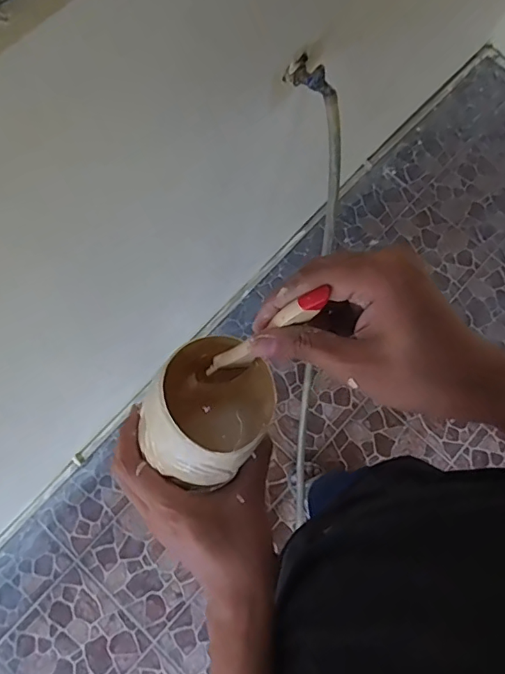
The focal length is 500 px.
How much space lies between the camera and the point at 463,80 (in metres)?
1.694

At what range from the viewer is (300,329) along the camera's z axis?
0.959ft

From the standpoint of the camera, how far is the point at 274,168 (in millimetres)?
1010

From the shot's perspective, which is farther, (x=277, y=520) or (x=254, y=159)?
(x=277, y=520)

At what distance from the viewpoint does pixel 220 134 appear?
900 millimetres

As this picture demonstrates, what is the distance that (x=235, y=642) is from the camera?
0.350 metres

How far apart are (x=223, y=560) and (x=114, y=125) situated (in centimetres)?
77.8

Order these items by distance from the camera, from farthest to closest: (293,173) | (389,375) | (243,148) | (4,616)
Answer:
(4,616), (293,173), (243,148), (389,375)

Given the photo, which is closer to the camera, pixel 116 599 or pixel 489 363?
pixel 489 363

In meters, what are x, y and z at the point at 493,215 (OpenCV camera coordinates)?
(0.765, -0.385, 1.602)

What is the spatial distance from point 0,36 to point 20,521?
1.332 m

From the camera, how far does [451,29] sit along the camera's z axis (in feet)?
5.226

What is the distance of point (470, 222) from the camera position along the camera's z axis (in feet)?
5.262

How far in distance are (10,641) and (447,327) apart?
152.1 centimetres

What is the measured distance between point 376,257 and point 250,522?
0.216m

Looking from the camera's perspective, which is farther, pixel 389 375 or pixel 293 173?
pixel 293 173

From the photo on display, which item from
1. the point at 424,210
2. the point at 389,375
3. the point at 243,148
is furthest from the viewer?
the point at 424,210

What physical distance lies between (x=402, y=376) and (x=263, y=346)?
79 millimetres

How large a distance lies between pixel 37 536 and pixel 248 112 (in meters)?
1.212

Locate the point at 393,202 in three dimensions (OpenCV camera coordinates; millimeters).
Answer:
(451, -430, 1610)

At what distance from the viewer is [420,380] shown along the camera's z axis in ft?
0.880

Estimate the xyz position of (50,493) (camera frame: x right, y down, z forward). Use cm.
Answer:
(-56.1, 43.6, 140.1)

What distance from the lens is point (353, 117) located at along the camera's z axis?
1506mm
